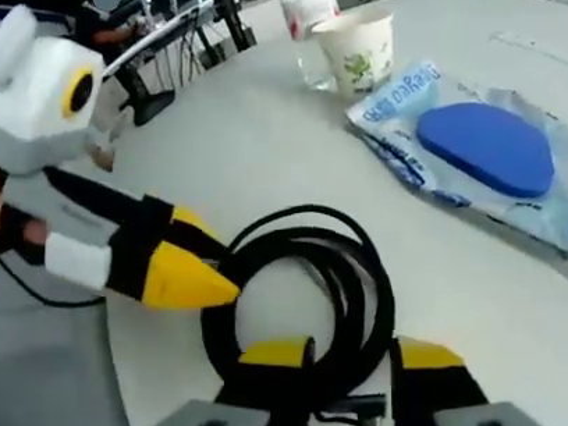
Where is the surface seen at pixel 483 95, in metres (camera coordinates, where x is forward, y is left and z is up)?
(0.189, -0.163, 0.102)

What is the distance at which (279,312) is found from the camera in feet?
0.501

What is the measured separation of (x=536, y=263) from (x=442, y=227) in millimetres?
59

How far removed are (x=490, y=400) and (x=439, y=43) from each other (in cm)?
41.5

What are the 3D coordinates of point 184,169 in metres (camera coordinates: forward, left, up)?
(0.306, 0.111, 0.047)

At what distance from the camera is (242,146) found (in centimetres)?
28.5

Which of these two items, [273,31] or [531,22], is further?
[273,31]

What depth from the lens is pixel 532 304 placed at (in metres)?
0.097

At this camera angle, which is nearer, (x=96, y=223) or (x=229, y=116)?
(x=96, y=223)

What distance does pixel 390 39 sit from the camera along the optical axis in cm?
21.3

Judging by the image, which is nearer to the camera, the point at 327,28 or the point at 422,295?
the point at 422,295

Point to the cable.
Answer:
[308,276]

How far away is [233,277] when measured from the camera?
0.173m

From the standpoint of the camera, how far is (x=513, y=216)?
120 millimetres

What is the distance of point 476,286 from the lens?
0.117 meters

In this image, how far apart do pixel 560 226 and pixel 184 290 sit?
0.194m

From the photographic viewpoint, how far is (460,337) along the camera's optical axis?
0.106m

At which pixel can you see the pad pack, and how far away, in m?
(489, 152), 0.151 m

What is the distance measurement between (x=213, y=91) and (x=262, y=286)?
397 millimetres
